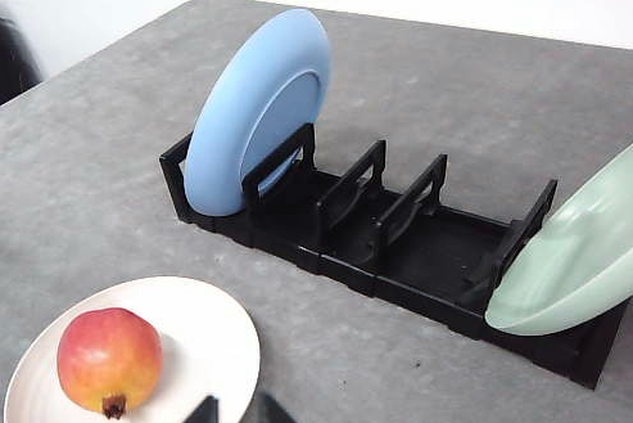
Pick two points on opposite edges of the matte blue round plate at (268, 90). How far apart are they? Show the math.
Physical size ~ 17.8 cm
Edges: (186, 192), (322, 30)
Size in pixels = sqrt((322 - 186)**2 + (192 - 30)**2) = 212 px
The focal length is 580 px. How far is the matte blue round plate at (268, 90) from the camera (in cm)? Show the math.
Depth = focal length * physical size / size in pixels = 580 * 17.8 / 212 = 48.7 cm
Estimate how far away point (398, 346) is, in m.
0.45
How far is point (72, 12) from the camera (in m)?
1.43
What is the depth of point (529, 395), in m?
0.40
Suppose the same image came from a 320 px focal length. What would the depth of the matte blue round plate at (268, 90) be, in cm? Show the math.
Depth = focal length * physical size / size in pixels = 320 * 17.8 / 212 = 26.9 cm
